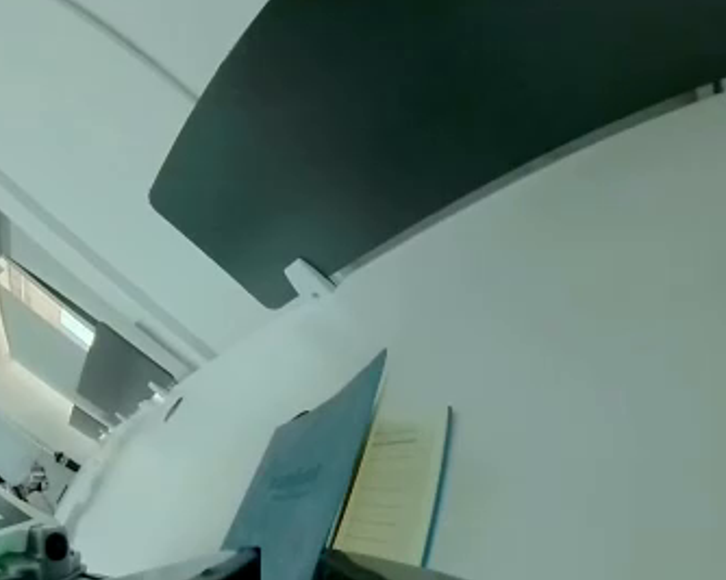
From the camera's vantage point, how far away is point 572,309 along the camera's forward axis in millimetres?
182

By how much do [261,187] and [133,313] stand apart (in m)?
0.58

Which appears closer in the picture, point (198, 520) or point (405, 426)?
point (405, 426)

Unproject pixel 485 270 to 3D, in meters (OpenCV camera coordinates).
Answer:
(0.094, -0.017, 0.261)

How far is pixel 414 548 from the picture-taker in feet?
0.40

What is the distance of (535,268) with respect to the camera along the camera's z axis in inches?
8.96

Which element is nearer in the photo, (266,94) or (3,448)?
(266,94)

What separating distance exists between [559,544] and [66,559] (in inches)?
10.40

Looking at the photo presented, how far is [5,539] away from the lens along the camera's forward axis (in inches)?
2.88

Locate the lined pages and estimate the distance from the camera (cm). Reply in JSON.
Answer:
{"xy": [385, 485], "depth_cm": 16.0}

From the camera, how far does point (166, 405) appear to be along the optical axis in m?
0.66

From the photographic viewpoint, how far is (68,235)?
604mm

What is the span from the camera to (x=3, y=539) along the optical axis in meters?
0.07

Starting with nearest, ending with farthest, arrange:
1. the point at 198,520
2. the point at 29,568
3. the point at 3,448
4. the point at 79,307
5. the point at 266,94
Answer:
1. the point at 29,568
2. the point at 198,520
3. the point at 266,94
4. the point at 79,307
5. the point at 3,448

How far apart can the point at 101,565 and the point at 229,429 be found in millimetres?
343

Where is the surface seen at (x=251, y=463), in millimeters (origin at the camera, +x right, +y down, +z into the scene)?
(-100, 158, 259)

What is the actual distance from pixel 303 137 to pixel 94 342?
796mm

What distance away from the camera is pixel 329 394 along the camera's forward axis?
0.27 meters
